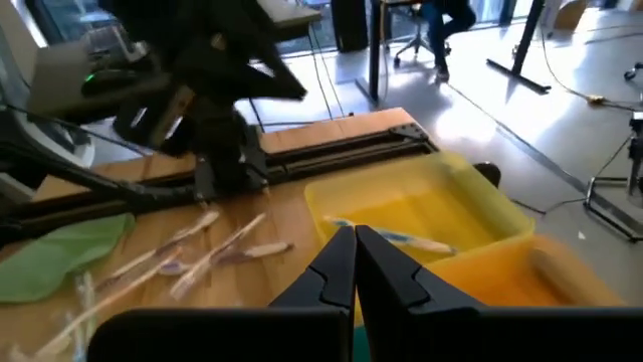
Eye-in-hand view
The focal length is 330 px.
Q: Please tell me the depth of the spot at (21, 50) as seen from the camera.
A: approximately 2371mm
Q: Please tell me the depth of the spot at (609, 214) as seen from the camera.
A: approximately 1594mm
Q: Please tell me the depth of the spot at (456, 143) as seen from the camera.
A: approximately 2202mm
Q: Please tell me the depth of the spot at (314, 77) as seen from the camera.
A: approximately 3123mm
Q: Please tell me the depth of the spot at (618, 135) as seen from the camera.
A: approximately 2135mm
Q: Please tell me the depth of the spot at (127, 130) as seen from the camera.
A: approximately 214mm
